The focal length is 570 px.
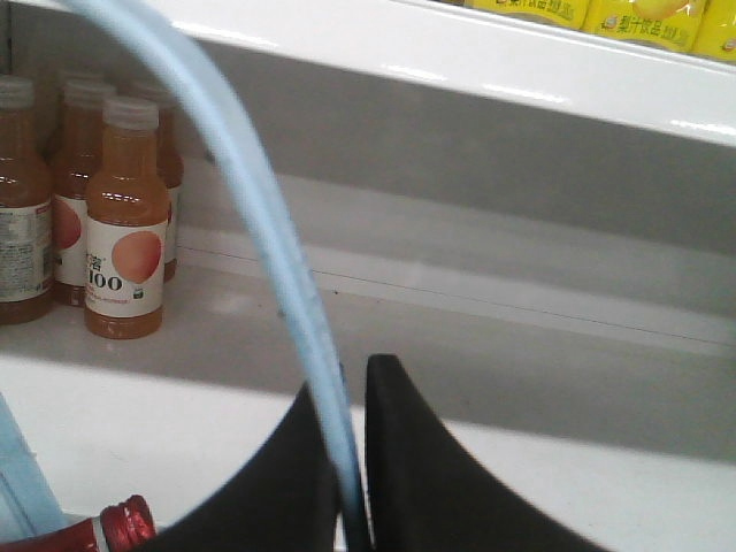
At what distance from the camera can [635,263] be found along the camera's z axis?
0.65 m

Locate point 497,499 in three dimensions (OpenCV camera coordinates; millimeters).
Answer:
(17, 30, 69)

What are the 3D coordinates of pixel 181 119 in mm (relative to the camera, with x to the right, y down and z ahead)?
(-177, -131, 573)

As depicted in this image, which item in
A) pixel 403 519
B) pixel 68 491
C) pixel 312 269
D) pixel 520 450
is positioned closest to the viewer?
pixel 403 519

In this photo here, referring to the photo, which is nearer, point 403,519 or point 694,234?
point 403,519

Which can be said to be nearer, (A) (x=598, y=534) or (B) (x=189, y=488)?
(B) (x=189, y=488)

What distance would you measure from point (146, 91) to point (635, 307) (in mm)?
587

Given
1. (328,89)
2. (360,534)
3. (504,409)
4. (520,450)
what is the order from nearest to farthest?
(360,534), (520,450), (504,409), (328,89)

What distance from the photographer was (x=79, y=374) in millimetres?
435

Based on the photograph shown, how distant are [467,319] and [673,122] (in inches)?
17.16

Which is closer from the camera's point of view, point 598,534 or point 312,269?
point 598,534

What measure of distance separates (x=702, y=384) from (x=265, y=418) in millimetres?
494

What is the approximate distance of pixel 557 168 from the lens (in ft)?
1.99

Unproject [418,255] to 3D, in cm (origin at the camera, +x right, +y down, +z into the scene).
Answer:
(7.0, 0.7, 65.5)

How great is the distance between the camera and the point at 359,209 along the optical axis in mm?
633

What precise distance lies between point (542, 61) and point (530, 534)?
8.35 inches

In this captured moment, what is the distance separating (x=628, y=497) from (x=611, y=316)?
0.29 m

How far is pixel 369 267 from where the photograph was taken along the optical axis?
665 millimetres

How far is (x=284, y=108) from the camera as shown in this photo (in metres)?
0.58

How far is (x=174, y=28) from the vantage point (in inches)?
8.24

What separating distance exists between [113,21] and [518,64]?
17.4cm

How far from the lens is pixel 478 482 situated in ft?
0.24

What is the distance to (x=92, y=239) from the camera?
0.45 meters
